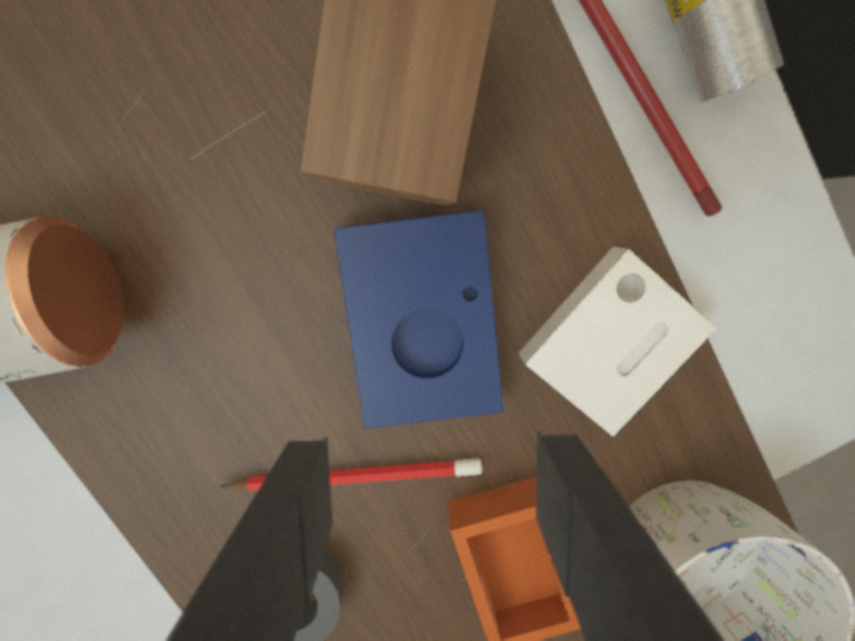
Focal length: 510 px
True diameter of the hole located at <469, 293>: 0.7 centimetres
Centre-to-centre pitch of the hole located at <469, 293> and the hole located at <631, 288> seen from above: 7.6 centimetres
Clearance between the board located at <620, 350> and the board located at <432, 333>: 1.3 centimetres
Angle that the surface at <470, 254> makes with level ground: 0°
